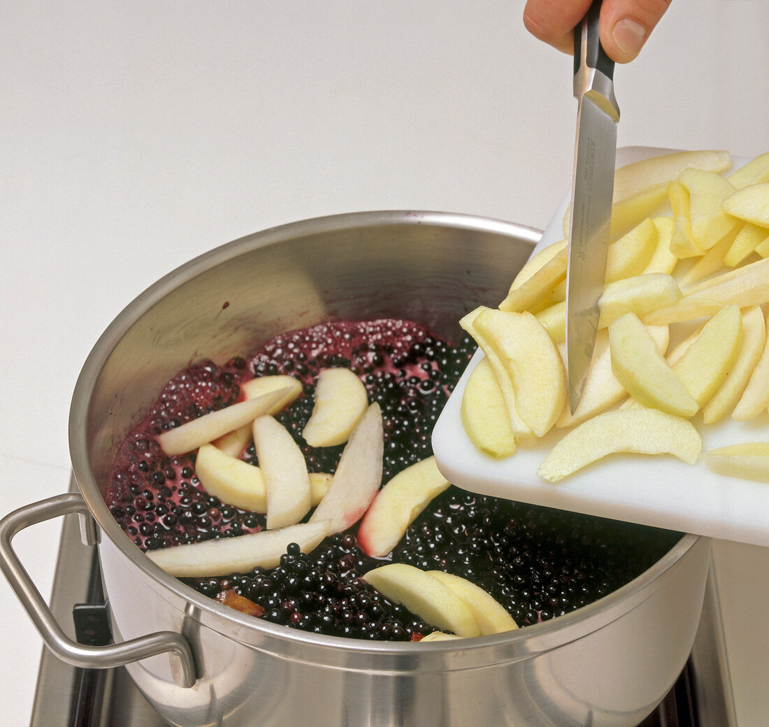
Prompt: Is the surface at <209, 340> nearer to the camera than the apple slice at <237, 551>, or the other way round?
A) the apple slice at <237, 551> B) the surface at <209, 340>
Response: A

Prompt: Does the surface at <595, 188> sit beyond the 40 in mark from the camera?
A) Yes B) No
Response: B

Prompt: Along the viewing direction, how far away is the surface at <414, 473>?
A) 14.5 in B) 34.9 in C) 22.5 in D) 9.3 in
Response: C

